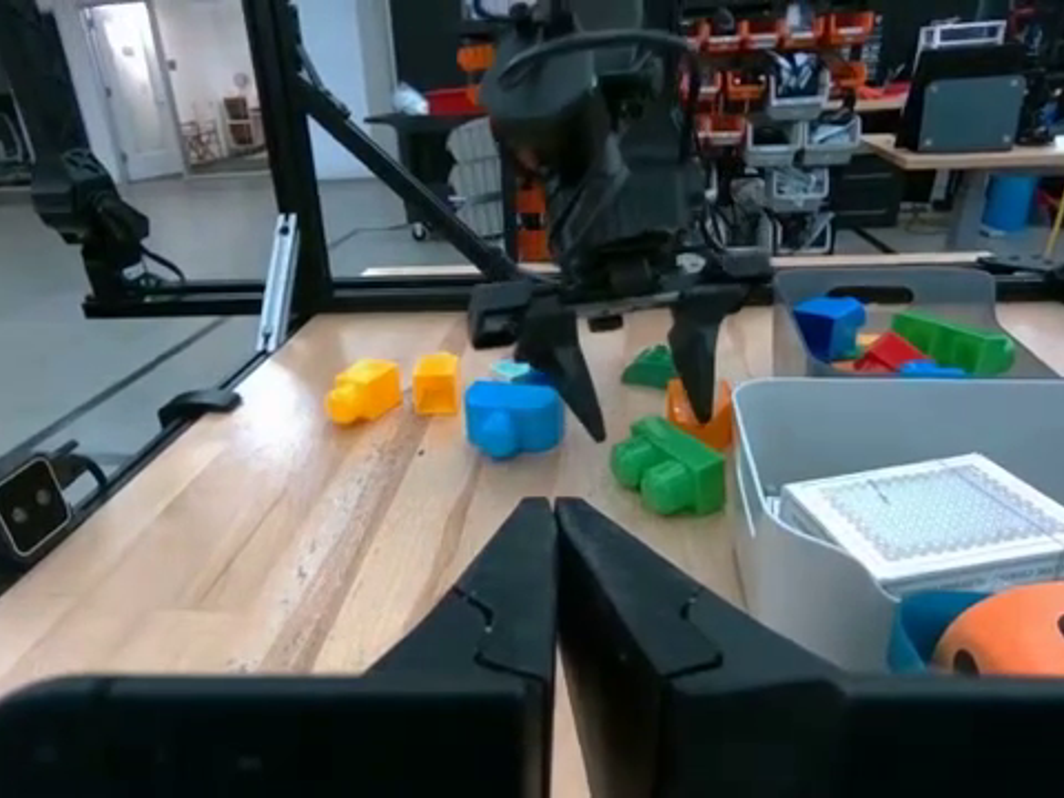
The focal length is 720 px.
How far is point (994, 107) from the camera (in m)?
1.996
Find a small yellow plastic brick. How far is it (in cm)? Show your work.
Position in the image: (364, 397)
Opposite edges: (363, 360), (363, 420)
Size in pixels = 420 − 360 = 60 px
True size ≈ 4.7 cm
Distance = focal length × true size ÷ size in pixels = 720 × 4.7 ÷ 60 = 56.4 cm
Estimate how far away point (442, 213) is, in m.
0.753
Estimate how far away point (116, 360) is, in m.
3.050
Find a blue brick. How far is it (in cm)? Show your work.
Position in the image: (510, 408)
Opposite edges: (466, 420), (564, 420)
Size in pixels = 564 − 466 = 98 px
True size ≈ 6.4 cm
Distance = focal length × true size ÷ size in pixels = 720 × 6.4 ÷ 98 = 47.0 cm
